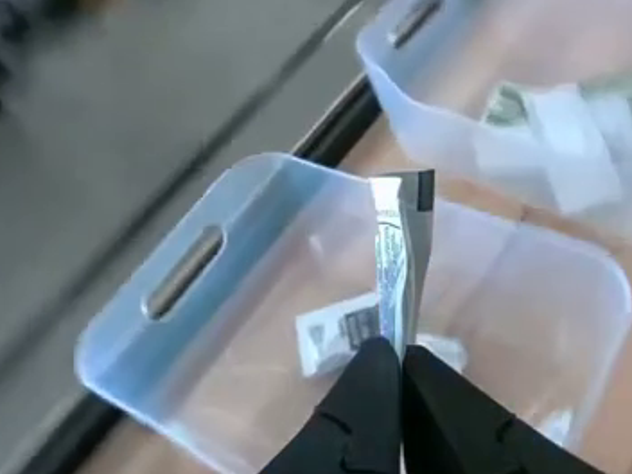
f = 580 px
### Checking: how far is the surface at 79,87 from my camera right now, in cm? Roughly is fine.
234 cm

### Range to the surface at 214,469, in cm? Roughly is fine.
28 cm

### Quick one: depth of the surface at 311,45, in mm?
2074 mm

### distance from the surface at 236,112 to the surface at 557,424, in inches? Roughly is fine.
72 in

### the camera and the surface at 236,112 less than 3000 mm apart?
yes

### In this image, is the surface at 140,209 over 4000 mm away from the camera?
no

